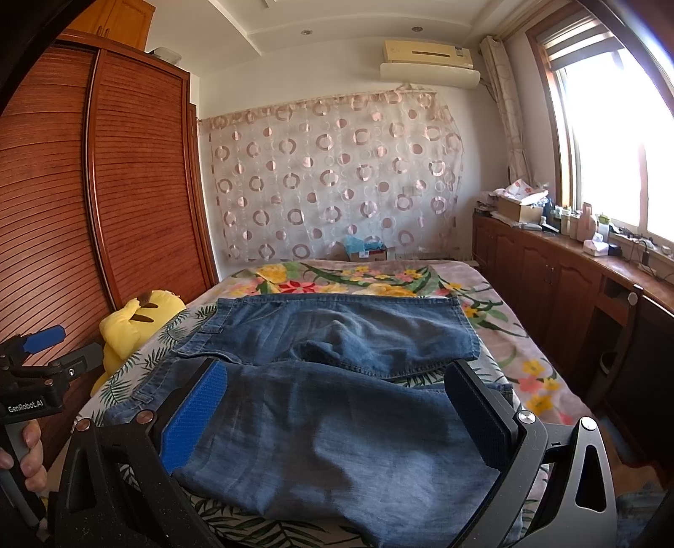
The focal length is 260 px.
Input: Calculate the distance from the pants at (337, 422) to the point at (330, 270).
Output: around 132.4 centimetres
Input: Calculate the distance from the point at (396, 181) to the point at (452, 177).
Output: around 48.5 centimetres
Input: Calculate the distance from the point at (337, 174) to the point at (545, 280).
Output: around 173.0 centimetres
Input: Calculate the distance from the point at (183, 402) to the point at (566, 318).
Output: around 158.1 centimetres
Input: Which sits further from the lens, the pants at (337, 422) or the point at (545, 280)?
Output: the point at (545, 280)
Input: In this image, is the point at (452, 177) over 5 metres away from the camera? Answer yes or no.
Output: no
